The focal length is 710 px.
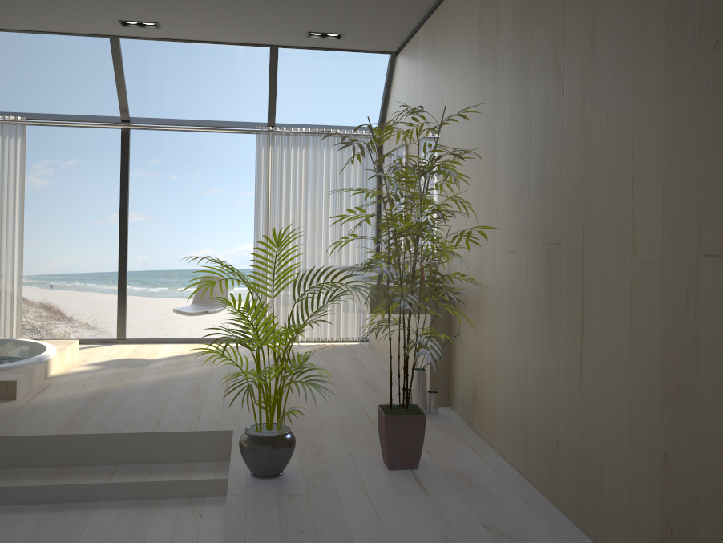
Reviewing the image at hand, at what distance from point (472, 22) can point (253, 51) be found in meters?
13.6

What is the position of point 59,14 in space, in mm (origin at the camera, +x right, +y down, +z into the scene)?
(-2339, -1992, 5389)

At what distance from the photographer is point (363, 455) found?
11.9 feet

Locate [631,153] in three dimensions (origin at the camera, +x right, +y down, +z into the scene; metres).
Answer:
(0.92, -0.40, 2.39)

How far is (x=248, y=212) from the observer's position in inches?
670

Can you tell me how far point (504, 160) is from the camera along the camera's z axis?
3.61m

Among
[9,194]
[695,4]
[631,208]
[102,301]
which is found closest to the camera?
[695,4]

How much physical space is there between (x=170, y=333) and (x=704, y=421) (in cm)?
1588

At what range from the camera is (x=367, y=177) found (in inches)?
273

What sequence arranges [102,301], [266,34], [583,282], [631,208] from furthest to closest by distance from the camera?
[102,301] > [266,34] > [583,282] > [631,208]

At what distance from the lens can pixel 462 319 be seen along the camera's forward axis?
4.35 m

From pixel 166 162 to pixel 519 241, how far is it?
14.5 meters

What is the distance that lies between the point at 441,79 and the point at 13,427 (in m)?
3.41

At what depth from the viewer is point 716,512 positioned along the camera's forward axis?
1984 mm

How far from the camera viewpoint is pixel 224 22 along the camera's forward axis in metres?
5.54

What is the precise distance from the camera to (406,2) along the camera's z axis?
4944 mm

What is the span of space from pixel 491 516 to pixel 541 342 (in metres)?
0.76

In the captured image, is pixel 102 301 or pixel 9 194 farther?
pixel 102 301

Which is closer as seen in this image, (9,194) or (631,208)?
(631,208)

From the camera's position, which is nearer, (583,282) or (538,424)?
(583,282)

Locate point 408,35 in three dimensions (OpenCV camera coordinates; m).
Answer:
(0.39, -1.97, 5.80)

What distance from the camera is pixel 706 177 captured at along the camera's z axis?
1.99 metres

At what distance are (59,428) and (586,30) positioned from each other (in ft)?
11.1
